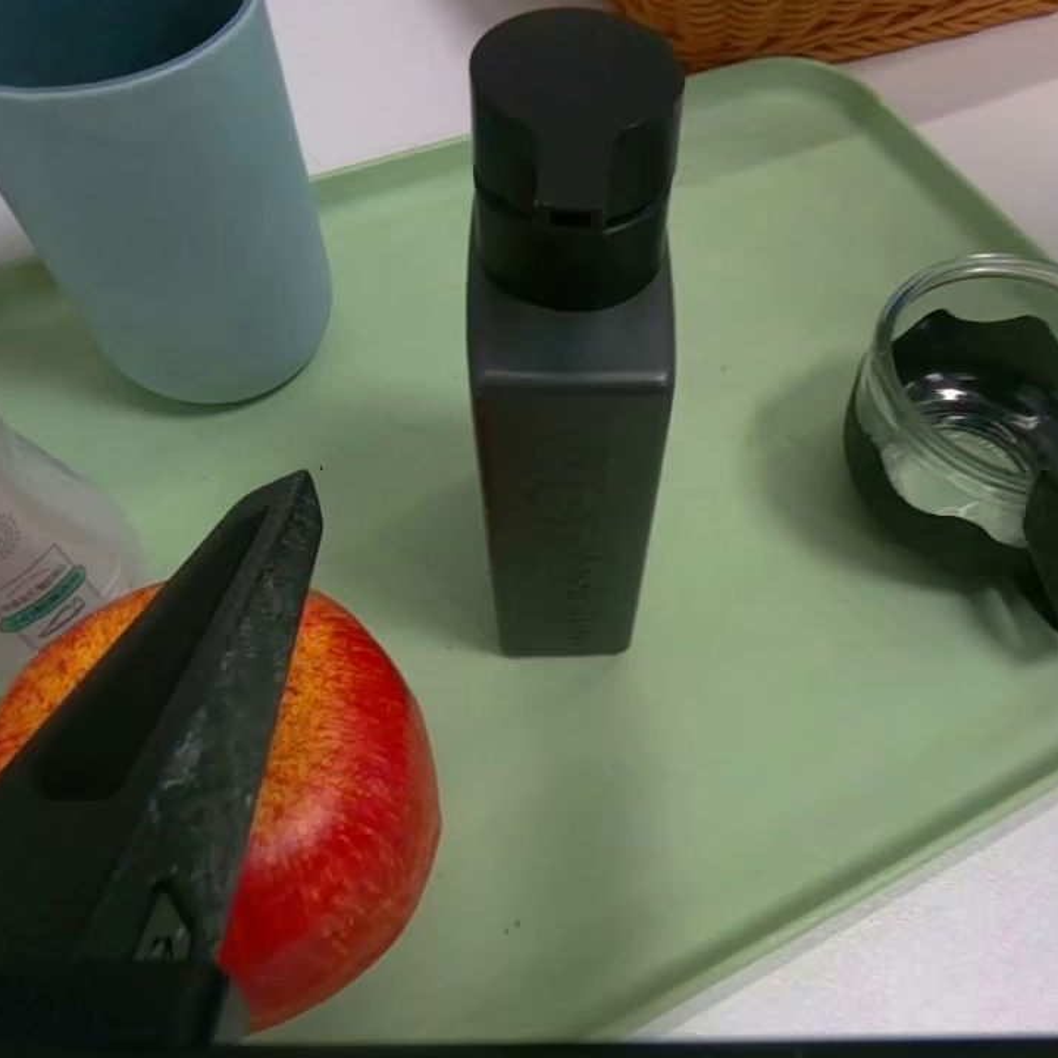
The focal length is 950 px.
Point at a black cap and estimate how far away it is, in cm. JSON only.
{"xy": [573, 71], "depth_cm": 14.4}
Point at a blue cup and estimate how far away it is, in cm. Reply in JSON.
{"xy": [115, 97], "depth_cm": 18.2}
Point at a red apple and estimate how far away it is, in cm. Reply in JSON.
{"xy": [344, 832], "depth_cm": 15.3}
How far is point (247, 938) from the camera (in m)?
0.145
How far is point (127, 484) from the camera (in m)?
0.264
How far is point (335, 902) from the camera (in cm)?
15.2
